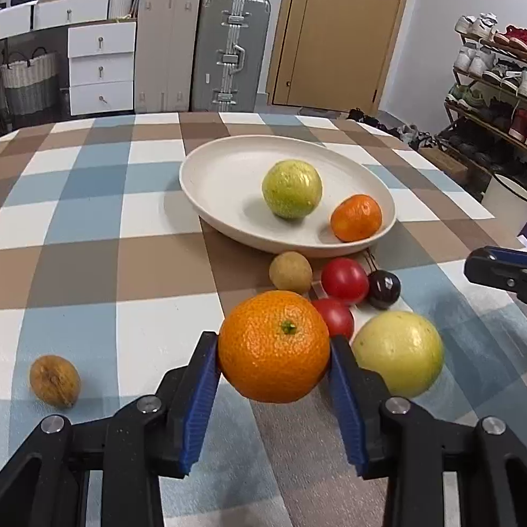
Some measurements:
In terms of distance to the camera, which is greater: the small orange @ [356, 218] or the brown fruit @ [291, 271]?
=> The small orange sits farther back.
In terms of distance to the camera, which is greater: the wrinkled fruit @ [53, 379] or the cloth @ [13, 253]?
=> The cloth sits farther back.
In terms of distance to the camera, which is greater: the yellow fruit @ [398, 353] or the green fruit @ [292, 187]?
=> The green fruit sits farther back.
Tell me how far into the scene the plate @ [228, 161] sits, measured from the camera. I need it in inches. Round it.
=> Roughly 15 inches from the viewpoint.
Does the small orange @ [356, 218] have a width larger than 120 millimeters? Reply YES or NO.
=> NO
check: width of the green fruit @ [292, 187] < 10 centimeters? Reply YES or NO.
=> YES
